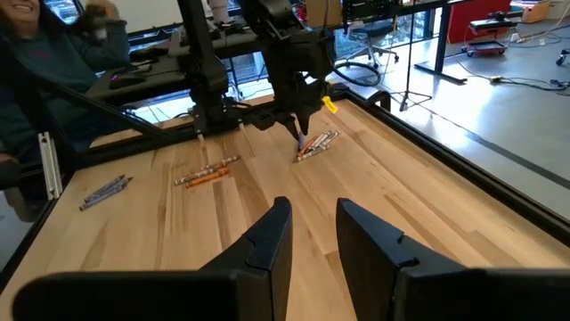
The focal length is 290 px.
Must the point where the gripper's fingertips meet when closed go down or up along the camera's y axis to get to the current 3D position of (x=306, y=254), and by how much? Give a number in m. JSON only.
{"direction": "down", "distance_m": 0.110}

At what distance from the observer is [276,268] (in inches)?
2.44

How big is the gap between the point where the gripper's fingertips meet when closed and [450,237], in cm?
35.2

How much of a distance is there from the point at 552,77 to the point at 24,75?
12.555 ft

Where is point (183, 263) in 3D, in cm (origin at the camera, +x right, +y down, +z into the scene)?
(-15.4, 14.7, 40.9)

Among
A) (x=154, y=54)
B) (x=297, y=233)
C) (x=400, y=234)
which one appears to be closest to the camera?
(x=400, y=234)

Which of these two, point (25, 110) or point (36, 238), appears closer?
point (36, 238)

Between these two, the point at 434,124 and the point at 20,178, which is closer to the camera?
the point at 20,178

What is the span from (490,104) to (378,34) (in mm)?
1619

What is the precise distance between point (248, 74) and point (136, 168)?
2.938 m

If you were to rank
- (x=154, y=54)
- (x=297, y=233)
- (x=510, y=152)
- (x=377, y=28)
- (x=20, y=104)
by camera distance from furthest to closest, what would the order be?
1. (x=377, y=28)
2. (x=510, y=152)
3. (x=154, y=54)
4. (x=20, y=104)
5. (x=297, y=233)

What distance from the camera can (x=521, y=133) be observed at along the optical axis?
83.18 inches

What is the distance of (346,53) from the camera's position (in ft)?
12.347

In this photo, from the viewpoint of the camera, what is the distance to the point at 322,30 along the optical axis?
0.469 metres

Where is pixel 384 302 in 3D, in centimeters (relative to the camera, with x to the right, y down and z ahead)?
(2.1, 3.2, 6.5)

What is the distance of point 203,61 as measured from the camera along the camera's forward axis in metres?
0.651

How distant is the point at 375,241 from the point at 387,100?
73.1 centimetres

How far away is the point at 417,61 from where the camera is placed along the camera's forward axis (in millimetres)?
3603

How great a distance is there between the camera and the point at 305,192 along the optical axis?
1.660ft

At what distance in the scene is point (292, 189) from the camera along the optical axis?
516mm

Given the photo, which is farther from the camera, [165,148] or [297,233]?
[165,148]

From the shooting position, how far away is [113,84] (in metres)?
1.042

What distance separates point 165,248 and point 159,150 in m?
0.349

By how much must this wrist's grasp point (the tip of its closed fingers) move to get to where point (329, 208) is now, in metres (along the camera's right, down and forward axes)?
(0.051, 0.058, 0.354)

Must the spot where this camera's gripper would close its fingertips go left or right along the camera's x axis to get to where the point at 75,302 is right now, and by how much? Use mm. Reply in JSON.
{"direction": "left", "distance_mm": 37}

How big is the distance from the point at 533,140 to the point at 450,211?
2.194m

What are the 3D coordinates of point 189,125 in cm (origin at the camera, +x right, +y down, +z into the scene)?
(-27.4, -9.4, 77.3)
